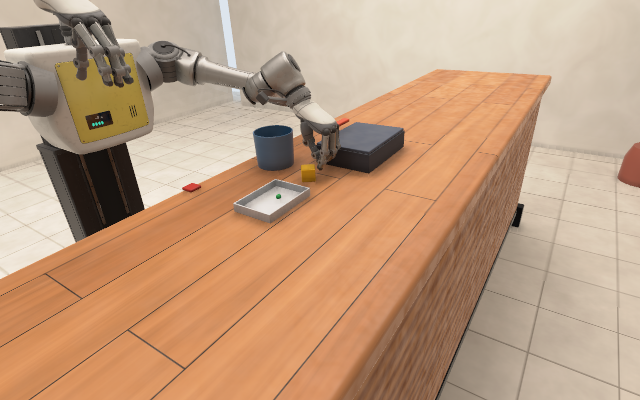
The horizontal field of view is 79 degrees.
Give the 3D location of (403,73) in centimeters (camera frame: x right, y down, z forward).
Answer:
(85.6, -129.6, 394.8)

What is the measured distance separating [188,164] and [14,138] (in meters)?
1.643

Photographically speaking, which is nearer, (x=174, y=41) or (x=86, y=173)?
(x=86, y=173)

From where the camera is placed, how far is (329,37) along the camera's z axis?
4242 millimetres

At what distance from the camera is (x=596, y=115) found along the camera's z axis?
10.474 feet

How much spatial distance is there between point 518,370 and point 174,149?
11.390ft

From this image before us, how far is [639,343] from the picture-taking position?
1.558 meters

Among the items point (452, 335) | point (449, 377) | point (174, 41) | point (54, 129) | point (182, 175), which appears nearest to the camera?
point (54, 129)

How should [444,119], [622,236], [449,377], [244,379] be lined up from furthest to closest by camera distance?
[622,236] > [449,377] > [444,119] > [244,379]

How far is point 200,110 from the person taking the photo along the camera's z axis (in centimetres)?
523.2

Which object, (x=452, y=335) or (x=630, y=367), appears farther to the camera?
(x=630, y=367)

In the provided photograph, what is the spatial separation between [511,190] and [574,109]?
2117mm

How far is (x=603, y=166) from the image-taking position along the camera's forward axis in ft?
10.155

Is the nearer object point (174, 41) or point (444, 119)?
point (444, 119)

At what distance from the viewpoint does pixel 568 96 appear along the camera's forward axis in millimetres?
3246

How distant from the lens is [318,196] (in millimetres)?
863

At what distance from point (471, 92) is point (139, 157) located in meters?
3.139

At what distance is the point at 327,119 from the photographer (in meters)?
0.899

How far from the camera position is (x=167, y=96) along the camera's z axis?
4.766 metres

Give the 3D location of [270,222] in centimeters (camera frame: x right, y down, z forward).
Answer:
(-9.8, 4.5, 76.5)

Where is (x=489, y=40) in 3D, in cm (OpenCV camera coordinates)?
(149.6, -140.8, 340.0)

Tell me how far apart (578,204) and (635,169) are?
23.21 inches

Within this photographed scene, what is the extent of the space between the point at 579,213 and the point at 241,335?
8.657ft
